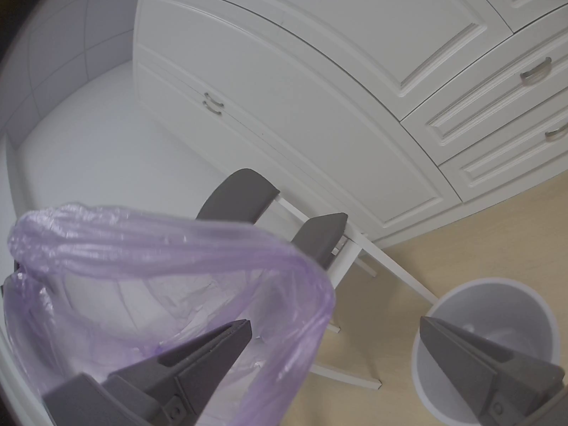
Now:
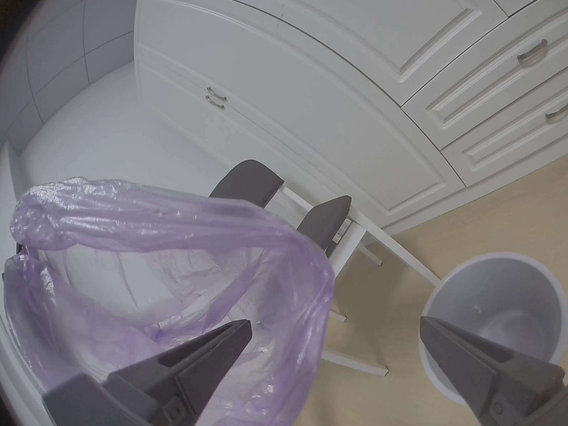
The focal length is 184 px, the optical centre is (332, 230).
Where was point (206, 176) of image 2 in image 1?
[201, 182]
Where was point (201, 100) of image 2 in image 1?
[198, 105]
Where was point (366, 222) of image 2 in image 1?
[362, 240]
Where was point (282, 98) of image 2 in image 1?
[280, 107]
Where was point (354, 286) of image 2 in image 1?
[348, 297]
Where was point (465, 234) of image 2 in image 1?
[460, 249]
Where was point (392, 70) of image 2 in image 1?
[392, 84]
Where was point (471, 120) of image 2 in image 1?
[470, 137]
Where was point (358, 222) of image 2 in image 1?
[354, 240]
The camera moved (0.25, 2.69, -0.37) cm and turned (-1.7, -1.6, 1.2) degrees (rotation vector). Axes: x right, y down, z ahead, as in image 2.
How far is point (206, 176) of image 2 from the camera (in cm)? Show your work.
In image 1: (201, 182)
Lens distortion: too large to triangulate
Estimated depth ≈ 93.0 cm
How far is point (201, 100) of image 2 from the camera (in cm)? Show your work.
In image 1: (198, 105)
Lens distortion: too large to triangulate
Estimated depth ≈ 61.1 cm
